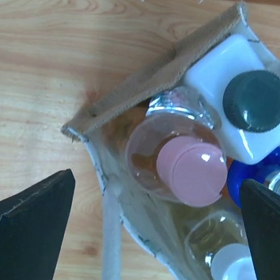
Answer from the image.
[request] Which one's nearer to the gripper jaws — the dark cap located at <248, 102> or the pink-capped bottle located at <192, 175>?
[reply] the pink-capped bottle
